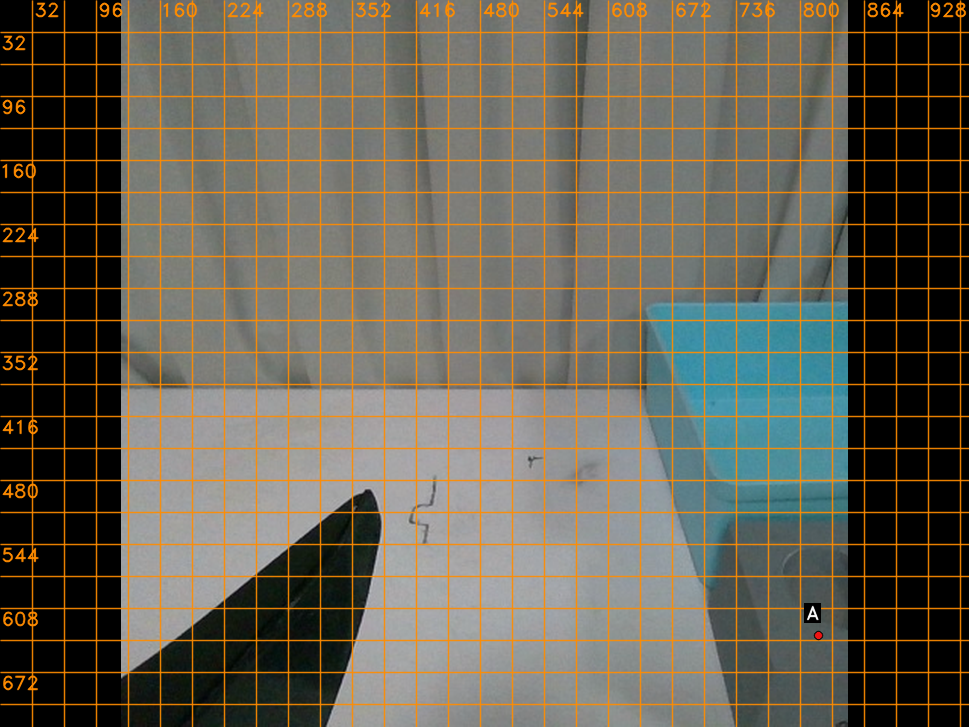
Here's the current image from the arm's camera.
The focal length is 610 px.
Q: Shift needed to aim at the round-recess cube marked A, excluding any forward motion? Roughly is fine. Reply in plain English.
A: In the wrist camera view, aligning the jaws with the round-recess cube marked A takes a move of 113 mm to the right and 177 mm down.
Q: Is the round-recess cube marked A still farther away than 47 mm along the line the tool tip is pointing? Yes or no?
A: Yes
